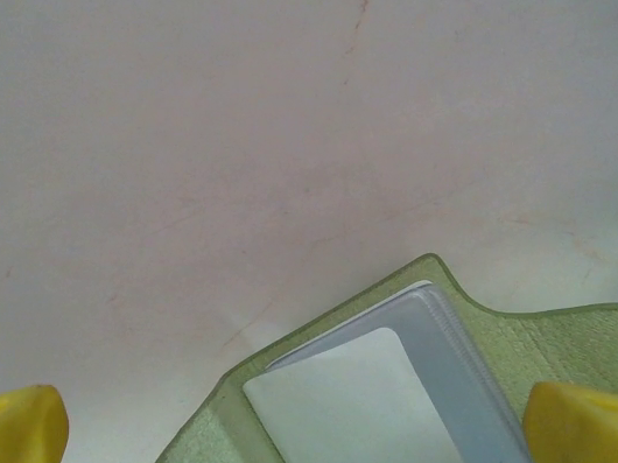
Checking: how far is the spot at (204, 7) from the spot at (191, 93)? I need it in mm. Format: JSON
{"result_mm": 33}
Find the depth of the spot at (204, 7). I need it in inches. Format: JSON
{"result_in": 6.7}
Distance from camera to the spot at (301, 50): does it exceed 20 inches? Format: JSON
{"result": false}
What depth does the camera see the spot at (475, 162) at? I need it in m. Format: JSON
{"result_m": 0.164}
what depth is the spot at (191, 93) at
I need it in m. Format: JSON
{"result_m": 0.169}
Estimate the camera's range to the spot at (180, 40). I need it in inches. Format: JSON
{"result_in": 6.7}
